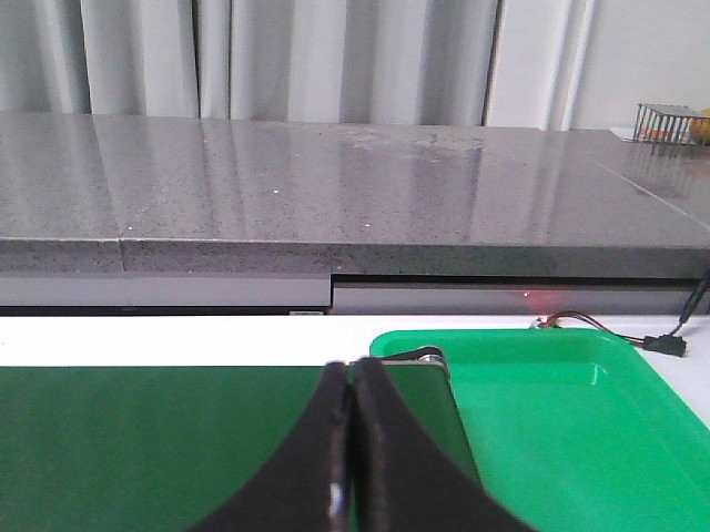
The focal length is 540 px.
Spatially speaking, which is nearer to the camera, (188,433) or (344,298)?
(188,433)

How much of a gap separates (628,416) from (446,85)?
82.3 cm

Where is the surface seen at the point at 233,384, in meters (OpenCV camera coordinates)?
(-0.086, 0.096, 0.402)

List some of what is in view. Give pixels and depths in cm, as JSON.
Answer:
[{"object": "green tray", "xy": [554, 410], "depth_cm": 49.3}]

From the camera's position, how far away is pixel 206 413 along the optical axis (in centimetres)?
37.3

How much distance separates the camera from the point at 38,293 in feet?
1.943

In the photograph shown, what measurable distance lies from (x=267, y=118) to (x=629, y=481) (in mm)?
947

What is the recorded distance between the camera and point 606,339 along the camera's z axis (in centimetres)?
54.6

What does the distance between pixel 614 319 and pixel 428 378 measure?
33.4cm

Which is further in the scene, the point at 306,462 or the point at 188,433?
the point at 188,433

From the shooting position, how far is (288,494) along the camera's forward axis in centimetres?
6.7

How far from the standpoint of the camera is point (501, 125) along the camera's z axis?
116.4cm

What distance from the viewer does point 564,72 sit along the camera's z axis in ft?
3.667

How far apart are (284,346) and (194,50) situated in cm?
75.7

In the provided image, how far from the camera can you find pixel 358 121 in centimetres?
115.7

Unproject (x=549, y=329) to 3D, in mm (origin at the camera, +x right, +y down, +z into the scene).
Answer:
(201, 78, 557)

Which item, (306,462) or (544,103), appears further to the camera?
(544,103)

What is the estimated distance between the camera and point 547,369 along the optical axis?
1.793 feet
